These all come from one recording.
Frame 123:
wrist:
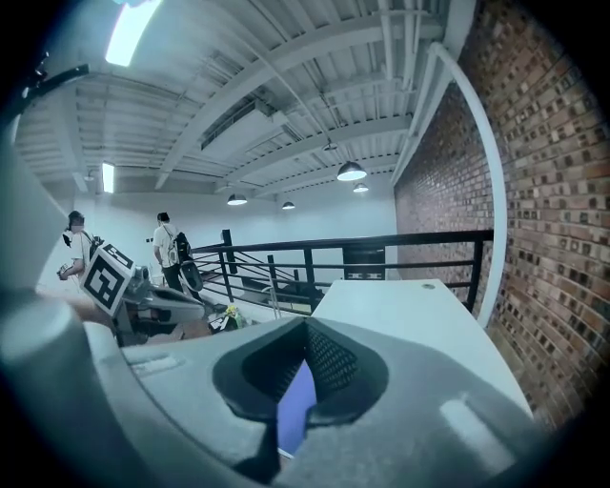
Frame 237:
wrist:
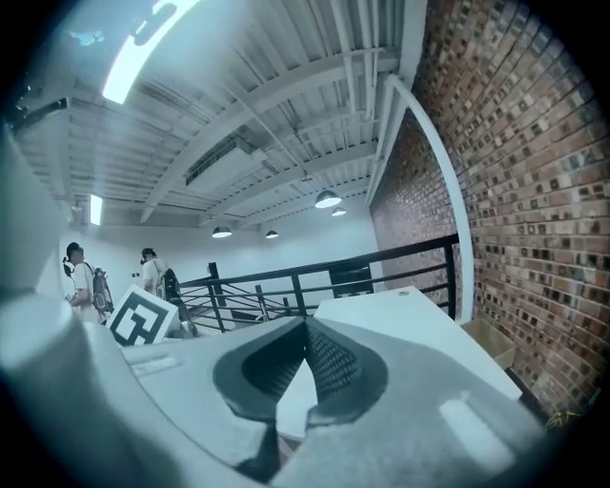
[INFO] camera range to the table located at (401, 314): 54 cm
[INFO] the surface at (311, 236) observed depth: 592 cm
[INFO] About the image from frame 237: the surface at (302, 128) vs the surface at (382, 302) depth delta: 107 cm
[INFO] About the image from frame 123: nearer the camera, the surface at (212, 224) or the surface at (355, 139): the surface at (355, 139)
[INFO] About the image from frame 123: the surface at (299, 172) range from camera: 484 cm
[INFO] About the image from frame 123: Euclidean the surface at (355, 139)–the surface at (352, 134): 11 cm
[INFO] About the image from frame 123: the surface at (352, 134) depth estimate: 227 cm
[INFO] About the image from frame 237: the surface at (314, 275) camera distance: 644 cm
